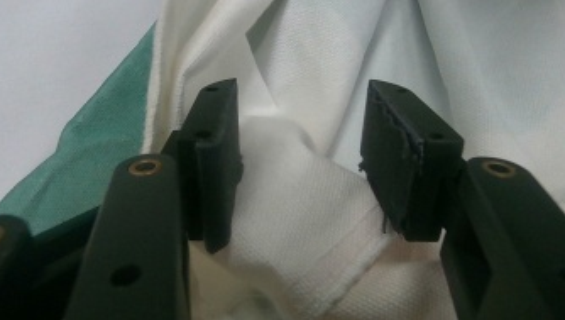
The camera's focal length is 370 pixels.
<question>depth from camera for the point at x=161, y=51
Answer in a sentence.</question>
<answer>The point at x=161, y=51 sits about 96 mm away.</answer>
<question>So how far away from us is the point at x=144, y=34 in this picture? Answer in a sentence.</question>
<answer>The point at x=144, y=34 sits about 161 mm away.</answer>
<question>How much deeper does the point at x=526, y=82 sit in the image than the point at x=405, y=129? Tell me briefly.</question>
<answer>Something like 87 mm.</answer>
<question>in the picture how much farther away the point at x=367, y=122 is than the point at x=298, y=249
Answer in a sentence.</question>
<answer>The point at x=367, y=122 is farther by 25 mm.</answer>
